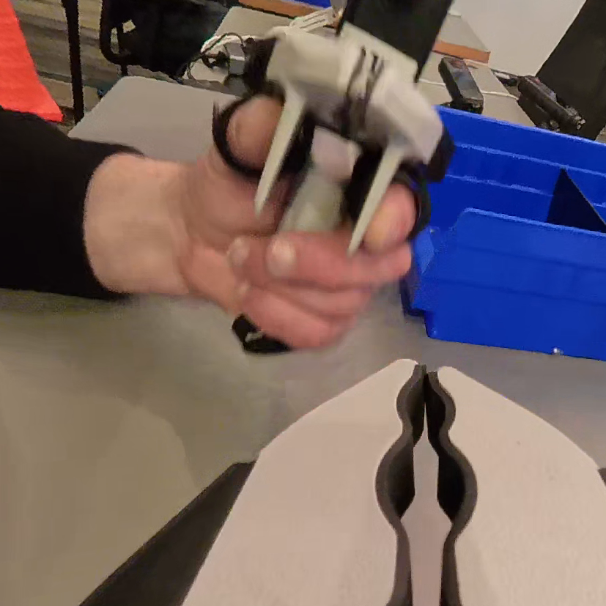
Which object has the greater depth, point (551, 69) or point (505, 287)?

That's point (551, 69).

distance camera point (220, 324)

Around 15.6 in.

farther from camera: point (481, 204) or point (41, 514)?

Point (481, 204) is farther.

